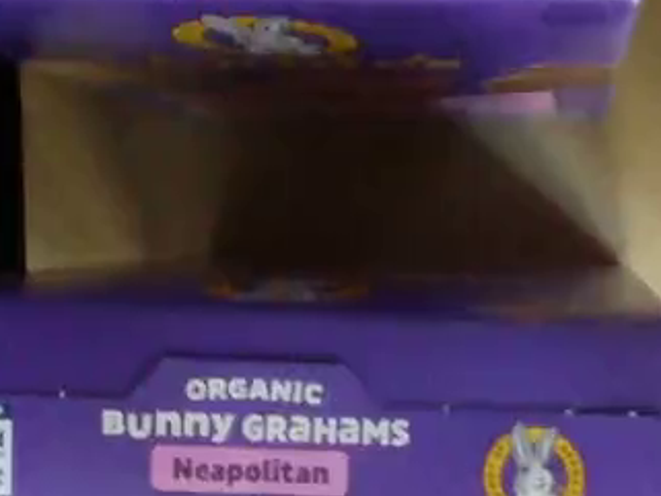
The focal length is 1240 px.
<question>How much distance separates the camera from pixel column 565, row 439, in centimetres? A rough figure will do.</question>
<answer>I'd say 19 centimetres.</answer>
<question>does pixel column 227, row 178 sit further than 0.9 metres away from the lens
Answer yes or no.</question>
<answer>No</answer>
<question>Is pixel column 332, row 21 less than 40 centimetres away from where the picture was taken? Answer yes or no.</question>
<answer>Yes</answer>
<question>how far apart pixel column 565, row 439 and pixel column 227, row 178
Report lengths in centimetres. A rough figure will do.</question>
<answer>Around 24 centimetres, point to point.</answer>
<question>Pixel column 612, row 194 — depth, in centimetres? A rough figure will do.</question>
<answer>39 centimetres from the camera.</answer>
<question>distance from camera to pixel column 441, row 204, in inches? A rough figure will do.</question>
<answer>I'd say 16 inches.</answer>
